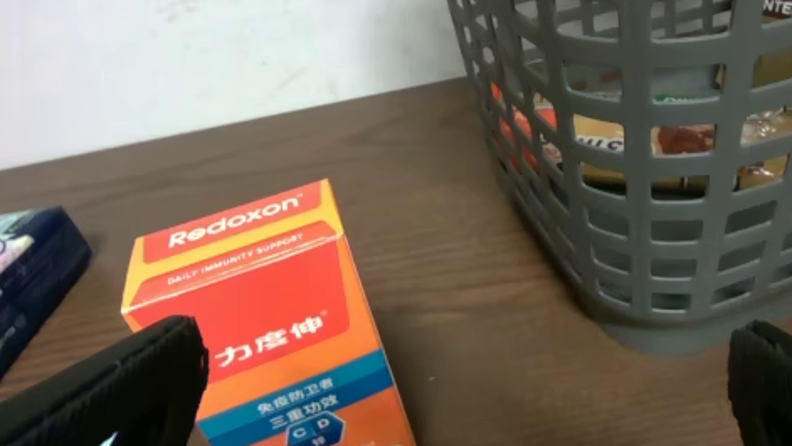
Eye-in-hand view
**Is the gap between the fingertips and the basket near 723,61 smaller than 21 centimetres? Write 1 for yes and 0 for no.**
1

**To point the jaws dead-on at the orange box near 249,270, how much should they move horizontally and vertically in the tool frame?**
6.7 centimetres left, 3.3 centimetres down

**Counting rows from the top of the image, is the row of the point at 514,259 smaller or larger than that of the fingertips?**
smaller

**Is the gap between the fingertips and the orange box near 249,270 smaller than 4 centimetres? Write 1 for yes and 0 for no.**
0

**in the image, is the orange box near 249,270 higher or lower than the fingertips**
higher

